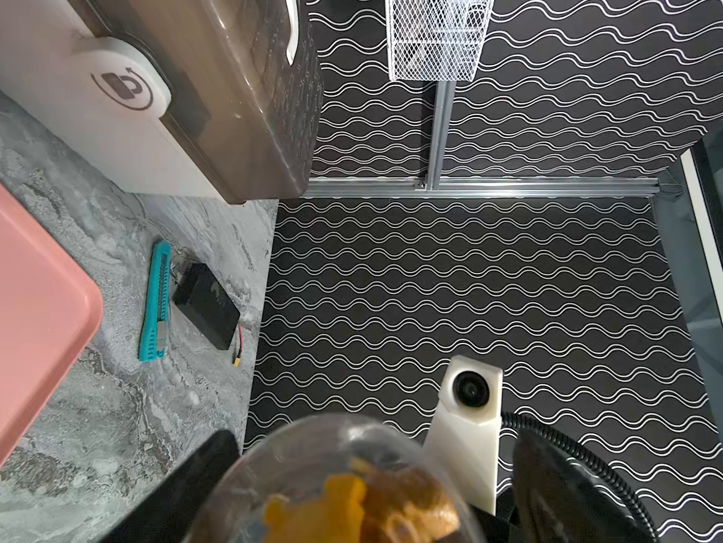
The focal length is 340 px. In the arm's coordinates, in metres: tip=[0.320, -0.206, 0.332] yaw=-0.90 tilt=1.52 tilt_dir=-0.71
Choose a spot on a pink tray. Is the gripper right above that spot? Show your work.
Pink tray: at (2, 314)
Going straight down, the gripper lands at: (377, 450)
Error right in the image ≈ 0.154 m (measured in the arm's xy plane; from this camera angle, the point appears left of the landing spot)
Error up in the image ≈ -0.037 m (measured in the arm's xy plane; from this camera angle, the point appears above the landing spot)
Image right, in the arm's axes = (cos(yaw), sin(yaw)) = (cos(-0.90), sin(-0.90)) = (0.622, -0.783)
Image up, in the arm's axes = (-sin(yaw), cos(yaw)) = (0.783, 0.622)
Move = error right * image right + error up * image up = 0.154 * (0.622, -0.783) + (-0.037) * (0.783, 0.622) = (0.067, -0.144) m
Goal = tip + move = (0.320, -0.206) + (0.067, -0.144) = (0.387, -0.350) m
Length of the move = sqrt(0.067^2 + (-0.144)^2) = 0.159 m
Lined up (within 0.02 m)? 0.159 >= 0.02, so no
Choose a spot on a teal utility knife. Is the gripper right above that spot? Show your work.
Teal utility knife: at (152, 345)
Going straight down, the gripper lands at: (377, 450)
Error right in the image ≈ 0.284 m (measured in the arm's xy plane; from this camera angle, the point appears left of the landing spot)
Error up in the image ≈ -0.135 m (measured in the arm's xy plane; from this camera angle, the point appears above the landing spot)
Image right, in the arm's axes = (cos(yaw), sin(yaw)) = (cos(-0.90), sin(-0.90)) = (0.622, -0.783)
Image up, in the arm's axes = (-sin(yaw), cos(yaw)) = (0.783, 0.622)
Move = error right * image right + error up * image up = 0.284 * (0.622, -0.783) + (-0.135) * (0.783, 0.622) = (0.071, -0.306) m
Goal = tip + move = (0.320, -0.206) + (0.071, -0.306) = (0.391, -0.512) m
Length of the move = sqrt(0.071^2 + (-0.306)^2) = 0.314 m
Lined up (within 0.02 m)? 0.314 >= 0.02, so no
